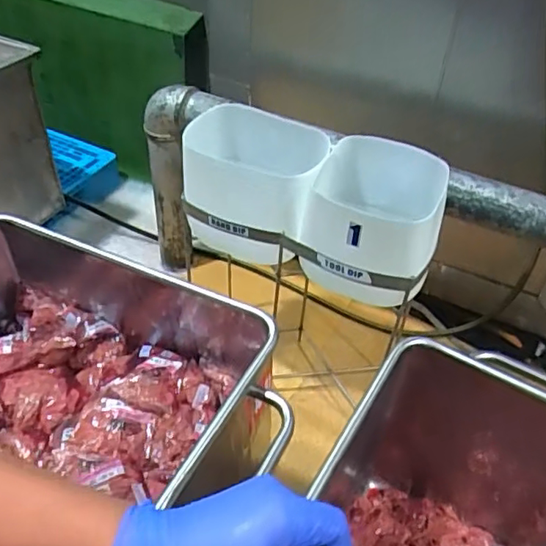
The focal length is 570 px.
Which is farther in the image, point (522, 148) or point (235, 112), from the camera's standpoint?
point (522, 148)

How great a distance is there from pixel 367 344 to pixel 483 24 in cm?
90.6

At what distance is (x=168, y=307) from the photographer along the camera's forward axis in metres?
1.208

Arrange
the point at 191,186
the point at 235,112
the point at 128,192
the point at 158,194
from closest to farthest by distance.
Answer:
1. the point at 235,112
2. the point at 191,186
3. the point at 158,194
4. the point at 128,192

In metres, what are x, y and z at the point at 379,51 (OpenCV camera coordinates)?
(0.259, -0.536, 1.369)

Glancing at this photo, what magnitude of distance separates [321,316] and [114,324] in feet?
2.332

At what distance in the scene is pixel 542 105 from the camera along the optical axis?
1.456m

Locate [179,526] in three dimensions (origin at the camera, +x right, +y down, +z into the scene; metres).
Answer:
(-0.058, 0.159, 0.359)

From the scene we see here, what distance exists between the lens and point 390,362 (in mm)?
888

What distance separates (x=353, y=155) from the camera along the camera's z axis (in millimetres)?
1179

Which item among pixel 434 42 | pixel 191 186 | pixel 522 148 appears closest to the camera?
pixel 191 186

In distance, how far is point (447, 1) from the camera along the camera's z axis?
1219 millimetres

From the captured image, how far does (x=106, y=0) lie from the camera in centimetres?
159.4

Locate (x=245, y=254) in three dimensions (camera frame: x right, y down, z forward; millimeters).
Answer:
(-65, -45, 1358)

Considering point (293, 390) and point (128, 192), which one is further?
point (128, 192)

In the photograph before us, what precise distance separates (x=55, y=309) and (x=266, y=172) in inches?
20.46

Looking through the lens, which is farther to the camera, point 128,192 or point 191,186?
point 128,192

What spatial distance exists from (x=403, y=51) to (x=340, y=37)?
0.230 m

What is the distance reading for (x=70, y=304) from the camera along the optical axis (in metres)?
1.185

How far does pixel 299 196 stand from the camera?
121.1 cm

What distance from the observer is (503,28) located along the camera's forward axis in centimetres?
131.8

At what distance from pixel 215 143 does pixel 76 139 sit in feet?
4.021

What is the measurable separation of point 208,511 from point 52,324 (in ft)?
2.927
